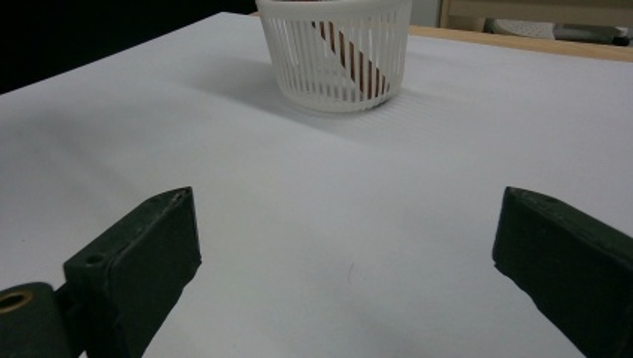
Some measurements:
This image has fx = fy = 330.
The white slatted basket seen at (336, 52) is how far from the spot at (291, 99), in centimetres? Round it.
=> 7 centimetres
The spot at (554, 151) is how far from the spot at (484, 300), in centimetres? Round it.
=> 14 centimetres
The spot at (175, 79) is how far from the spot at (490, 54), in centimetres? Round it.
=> 38 centimetres
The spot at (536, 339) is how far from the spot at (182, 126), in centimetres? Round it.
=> 31 centimetres
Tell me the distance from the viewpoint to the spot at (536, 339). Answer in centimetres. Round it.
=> 14 centimetres
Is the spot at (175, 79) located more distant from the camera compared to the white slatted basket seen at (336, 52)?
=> Yep
